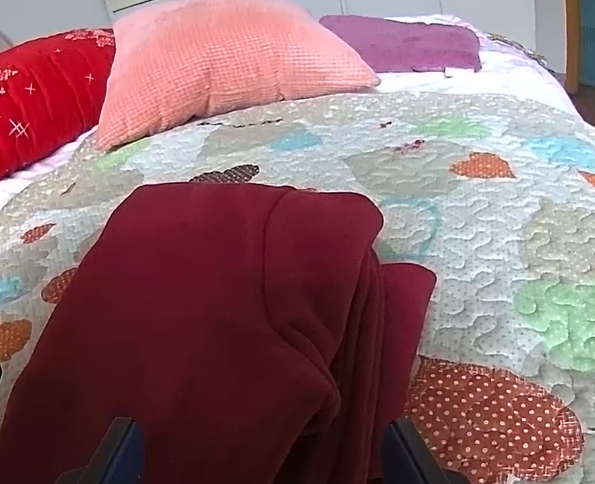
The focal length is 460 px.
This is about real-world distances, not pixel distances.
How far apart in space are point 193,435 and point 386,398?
8.8 cm

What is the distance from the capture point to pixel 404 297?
0.817ft

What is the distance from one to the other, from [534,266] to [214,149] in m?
0.39

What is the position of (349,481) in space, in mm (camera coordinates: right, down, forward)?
(20, 85, 150)

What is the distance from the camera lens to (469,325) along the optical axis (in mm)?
246

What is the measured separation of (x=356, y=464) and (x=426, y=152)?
0.36 meters

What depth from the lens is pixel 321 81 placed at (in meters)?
0.65

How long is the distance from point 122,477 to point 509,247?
0.29 m

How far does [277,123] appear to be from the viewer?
58.5 cm

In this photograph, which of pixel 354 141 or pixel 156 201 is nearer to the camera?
pixel 156 201

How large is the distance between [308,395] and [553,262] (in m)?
0.21

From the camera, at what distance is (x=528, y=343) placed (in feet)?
0.75

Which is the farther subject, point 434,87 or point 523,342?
point 434,87

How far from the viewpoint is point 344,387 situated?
182 millimetres

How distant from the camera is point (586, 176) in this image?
38.2 cm

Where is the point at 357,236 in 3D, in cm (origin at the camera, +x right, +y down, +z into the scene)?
(3.2, -0.3, 24.1)

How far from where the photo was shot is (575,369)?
0.21 metres

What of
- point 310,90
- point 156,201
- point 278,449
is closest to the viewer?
point 278,449

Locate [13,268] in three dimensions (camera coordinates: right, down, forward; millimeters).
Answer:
(-285, 19, 403)

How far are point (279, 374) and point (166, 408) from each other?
0.155ft

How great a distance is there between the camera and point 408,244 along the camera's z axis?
0.32 metres

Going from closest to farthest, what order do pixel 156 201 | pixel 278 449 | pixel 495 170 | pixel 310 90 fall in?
pixel 278 449, pixel 156 201, pixel 495 170, pixel 310 90

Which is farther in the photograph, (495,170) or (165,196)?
(495,170)
